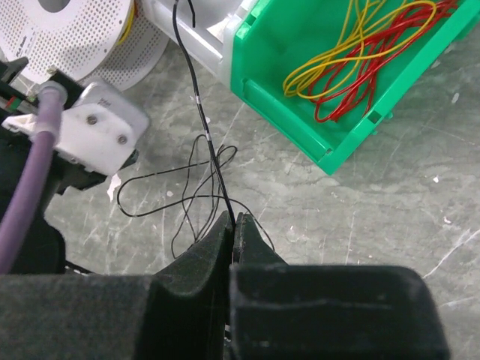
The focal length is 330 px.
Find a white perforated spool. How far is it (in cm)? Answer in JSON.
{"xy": [65, 39], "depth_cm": 31.8}
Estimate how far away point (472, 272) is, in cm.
26.9
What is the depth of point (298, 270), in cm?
3.4
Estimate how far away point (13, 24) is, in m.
0.343
